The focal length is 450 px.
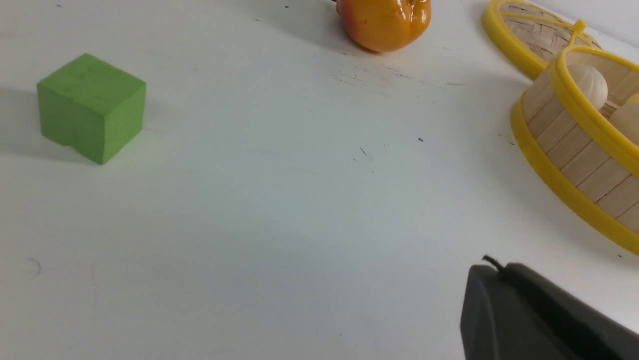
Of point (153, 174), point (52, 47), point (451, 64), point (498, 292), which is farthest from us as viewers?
point (451, 64)

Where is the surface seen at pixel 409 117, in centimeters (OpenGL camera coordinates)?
(7.1, 5.6, -36.7)

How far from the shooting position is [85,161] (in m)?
0.228

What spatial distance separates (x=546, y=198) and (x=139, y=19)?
0.337m

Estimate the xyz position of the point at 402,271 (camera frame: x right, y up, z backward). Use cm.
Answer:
(4.6, -4.9, -25.7)

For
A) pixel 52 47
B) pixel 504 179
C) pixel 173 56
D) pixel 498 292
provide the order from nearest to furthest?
pixel 498 292, pixel 52 47, pixel 173 56, pixel 504 179

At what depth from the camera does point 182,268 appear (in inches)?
8.29

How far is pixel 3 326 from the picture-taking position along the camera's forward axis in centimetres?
16.9

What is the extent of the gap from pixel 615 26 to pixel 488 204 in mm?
624

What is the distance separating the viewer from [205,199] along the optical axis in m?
0.241

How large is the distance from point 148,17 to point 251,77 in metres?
0.084

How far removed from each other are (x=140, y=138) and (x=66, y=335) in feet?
0.371

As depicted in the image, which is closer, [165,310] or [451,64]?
[165,310]

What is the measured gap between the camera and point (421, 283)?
256 millimetres

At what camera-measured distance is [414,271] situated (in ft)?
0.854

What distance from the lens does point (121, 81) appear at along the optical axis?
0.223 meters

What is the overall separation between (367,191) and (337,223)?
3.9 centimetres

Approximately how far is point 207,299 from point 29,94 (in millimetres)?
150

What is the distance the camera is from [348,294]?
0.234 metres

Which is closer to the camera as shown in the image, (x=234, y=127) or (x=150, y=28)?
(x=234, y=127)

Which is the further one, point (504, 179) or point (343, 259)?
point (504, 179)

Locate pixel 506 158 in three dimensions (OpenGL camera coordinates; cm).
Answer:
(15.5, 2.3, -38.2)

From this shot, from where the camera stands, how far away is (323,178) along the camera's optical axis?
0.284m
